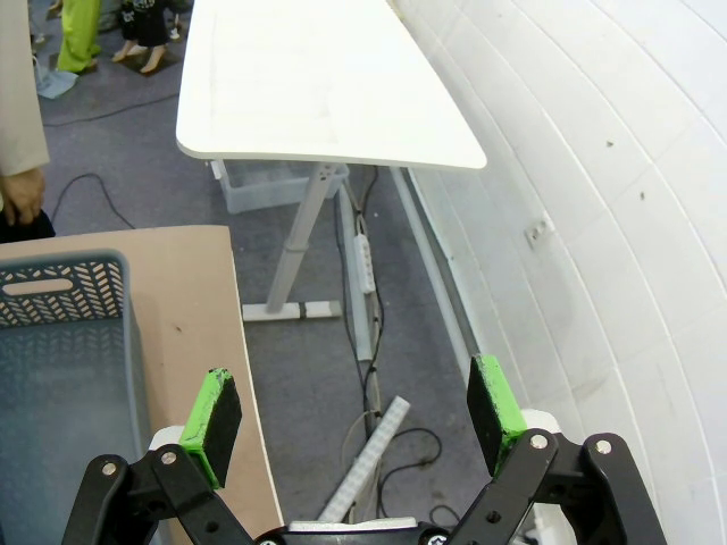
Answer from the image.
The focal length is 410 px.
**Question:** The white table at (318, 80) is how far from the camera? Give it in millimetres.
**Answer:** It's 760mm away.

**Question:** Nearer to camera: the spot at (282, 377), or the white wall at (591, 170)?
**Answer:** The white wall at (591, 170).

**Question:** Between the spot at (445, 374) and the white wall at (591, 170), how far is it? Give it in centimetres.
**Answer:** ~92cm

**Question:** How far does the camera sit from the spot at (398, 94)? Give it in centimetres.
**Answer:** I'd estimate 81cm.

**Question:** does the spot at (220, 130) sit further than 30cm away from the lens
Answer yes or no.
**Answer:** Yes.

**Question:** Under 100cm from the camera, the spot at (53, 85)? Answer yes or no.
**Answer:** No.

